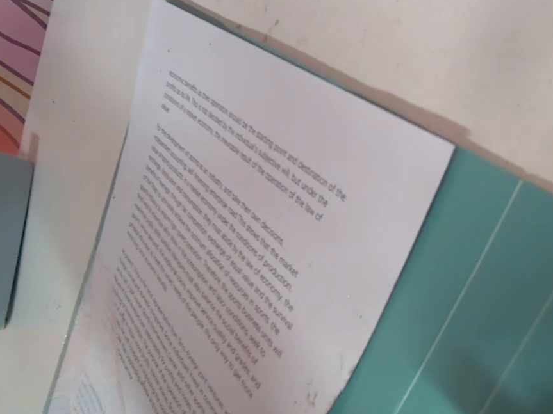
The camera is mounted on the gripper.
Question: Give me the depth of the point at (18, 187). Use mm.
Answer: around 445 mm

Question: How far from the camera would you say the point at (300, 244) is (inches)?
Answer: around 6.4 in

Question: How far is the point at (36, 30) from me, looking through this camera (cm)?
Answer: around 52.9 cm

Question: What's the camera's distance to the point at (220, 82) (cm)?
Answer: around 22.0 cm

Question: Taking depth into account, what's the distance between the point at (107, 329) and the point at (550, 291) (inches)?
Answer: around 10.1 in

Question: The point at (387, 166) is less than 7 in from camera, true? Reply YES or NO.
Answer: YES

